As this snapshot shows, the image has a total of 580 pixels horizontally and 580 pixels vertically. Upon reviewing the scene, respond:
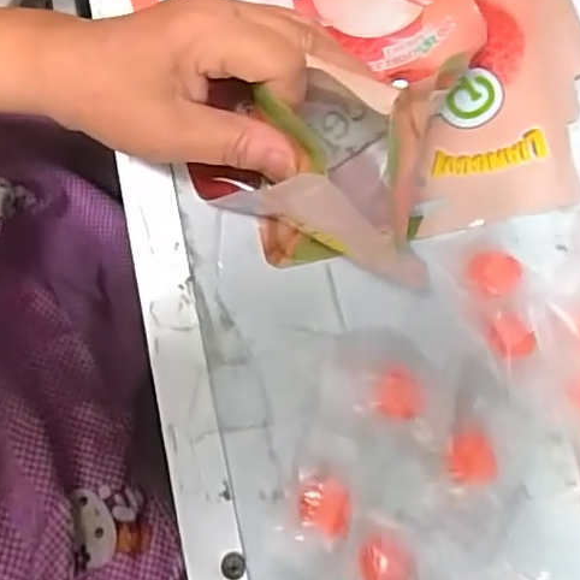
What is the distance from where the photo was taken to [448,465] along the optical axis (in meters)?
0.316

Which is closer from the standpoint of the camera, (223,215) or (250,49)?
(250,49)

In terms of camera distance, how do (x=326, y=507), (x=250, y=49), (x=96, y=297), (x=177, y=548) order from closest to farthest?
(x=250, y=49), (x=326, y=507), (x=177, y=548), (x=96, y=297)

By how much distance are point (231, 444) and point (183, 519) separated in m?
0.035

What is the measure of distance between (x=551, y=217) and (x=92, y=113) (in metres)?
0.216

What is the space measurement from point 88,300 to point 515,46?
29.6cm

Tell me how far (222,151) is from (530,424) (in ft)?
0.588

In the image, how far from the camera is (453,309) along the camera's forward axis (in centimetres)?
33.6

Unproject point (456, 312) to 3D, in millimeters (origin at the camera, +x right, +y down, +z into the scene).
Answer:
(76, 8, 336)

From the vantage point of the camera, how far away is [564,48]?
1.099 ft

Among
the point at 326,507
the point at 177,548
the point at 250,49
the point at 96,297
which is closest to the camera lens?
the point at 250,49

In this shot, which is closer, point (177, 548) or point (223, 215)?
point (223, 215)

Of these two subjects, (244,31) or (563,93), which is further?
(563,93)

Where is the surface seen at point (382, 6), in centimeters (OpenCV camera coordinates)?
(4.5, -13.7, 32.9)

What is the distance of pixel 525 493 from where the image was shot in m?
0.326

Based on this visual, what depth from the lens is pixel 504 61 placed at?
1.085ft

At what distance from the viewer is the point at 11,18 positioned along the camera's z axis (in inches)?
11.26

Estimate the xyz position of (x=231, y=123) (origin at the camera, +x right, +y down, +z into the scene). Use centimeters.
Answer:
(-2.3, -6.7, 27.7)

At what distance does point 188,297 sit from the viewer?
32.3cm

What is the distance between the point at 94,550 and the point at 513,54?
32.1 cm

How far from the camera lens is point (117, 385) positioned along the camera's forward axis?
1.487 ft

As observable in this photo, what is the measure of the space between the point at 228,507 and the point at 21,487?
0.364ft

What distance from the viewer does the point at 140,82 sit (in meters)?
0.266
